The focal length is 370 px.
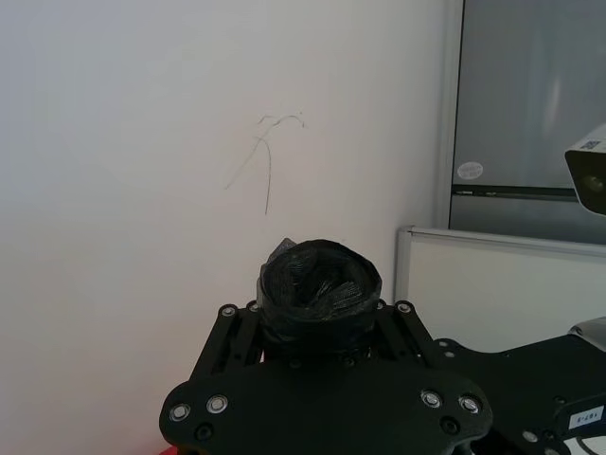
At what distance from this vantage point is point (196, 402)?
0.11 meters

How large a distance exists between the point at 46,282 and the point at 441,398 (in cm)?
33.7

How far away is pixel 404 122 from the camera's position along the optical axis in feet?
2.65

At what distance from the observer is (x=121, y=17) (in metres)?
0.34

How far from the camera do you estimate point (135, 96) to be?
1.171 ft

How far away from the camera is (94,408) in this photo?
369 millimetres

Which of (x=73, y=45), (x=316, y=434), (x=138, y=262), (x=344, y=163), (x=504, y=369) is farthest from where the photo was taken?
(x=344, y=163)

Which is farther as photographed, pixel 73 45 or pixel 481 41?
pixel 481 41

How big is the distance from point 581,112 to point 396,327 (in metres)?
0.94

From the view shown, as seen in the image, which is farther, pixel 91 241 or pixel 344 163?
pixel 344 163

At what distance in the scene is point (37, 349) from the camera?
0.32 metres

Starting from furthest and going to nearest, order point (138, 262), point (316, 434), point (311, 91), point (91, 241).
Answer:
point (311, 91) > point (138, 262) > point (91, 241) > point (316, 434)

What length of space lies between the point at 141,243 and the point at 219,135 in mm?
153

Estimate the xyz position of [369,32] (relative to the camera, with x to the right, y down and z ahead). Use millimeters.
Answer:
(119, -345, 653)

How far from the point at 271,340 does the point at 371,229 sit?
655mm

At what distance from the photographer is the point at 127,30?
13.42 inches

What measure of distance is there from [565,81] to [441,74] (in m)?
0.27

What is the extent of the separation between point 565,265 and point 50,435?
823mm

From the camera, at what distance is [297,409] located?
10.8 centimetres

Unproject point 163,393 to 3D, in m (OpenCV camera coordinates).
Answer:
(-0.164, 0.194, 0.436)

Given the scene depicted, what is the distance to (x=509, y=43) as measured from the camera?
0.89 meters

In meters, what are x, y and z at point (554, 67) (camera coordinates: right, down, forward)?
(0.575, -0.367, 0.841)

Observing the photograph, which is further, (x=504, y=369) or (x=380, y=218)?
(x=380, y=218)
